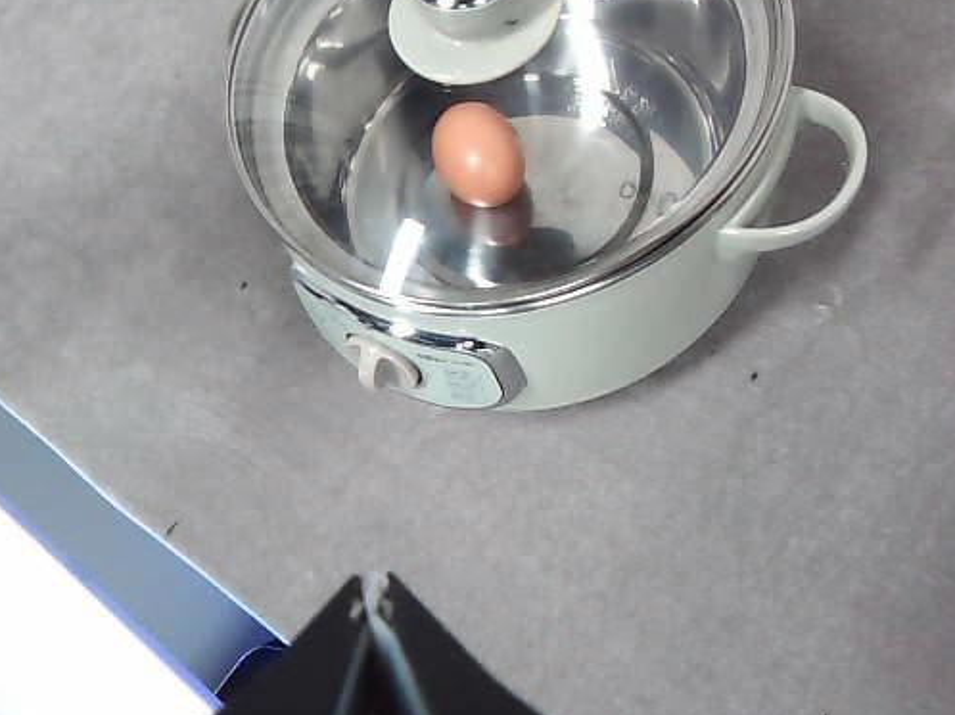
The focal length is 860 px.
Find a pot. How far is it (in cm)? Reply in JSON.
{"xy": [551, 340], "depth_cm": 36.1}
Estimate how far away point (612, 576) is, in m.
0.432
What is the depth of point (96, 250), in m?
0.582
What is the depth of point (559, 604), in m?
0.435
